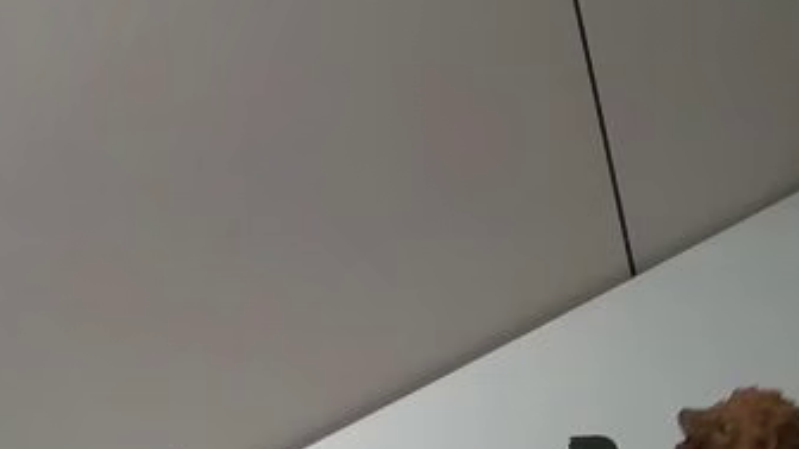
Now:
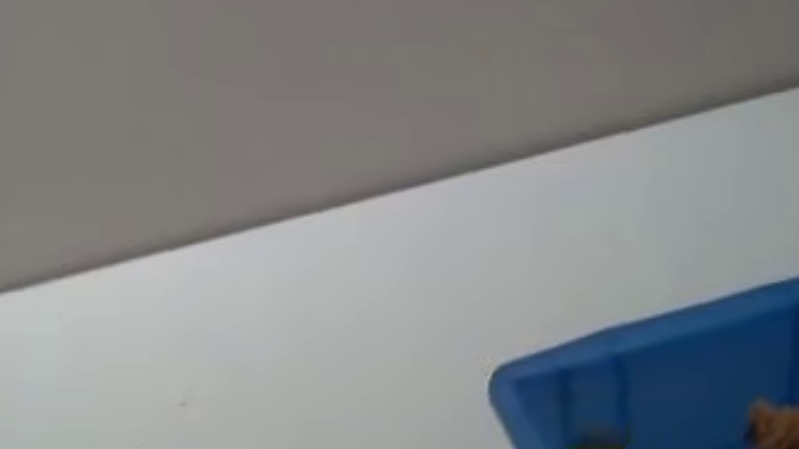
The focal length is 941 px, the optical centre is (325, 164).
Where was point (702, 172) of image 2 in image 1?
[496, 422]
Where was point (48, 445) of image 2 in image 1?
out of view
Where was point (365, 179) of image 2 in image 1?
out of view
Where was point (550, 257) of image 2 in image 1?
out of view
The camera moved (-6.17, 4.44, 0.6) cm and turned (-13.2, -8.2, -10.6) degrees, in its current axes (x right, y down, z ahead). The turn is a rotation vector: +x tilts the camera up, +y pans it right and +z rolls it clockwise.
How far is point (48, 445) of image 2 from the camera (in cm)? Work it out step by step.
Match in image 1: out of view, so can't triangulate
Estimated depth ≈ 45.0 cm
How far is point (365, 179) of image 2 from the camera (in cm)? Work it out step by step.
Match in image 1: out of view, so can't triangulate
Estimated depth ≈ 60.1 cm
